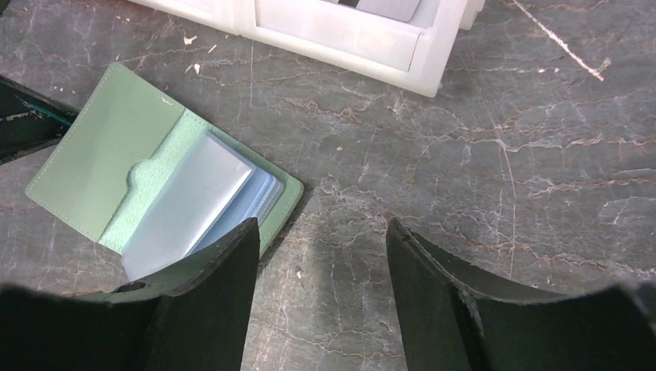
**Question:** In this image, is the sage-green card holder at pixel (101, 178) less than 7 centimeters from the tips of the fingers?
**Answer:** No

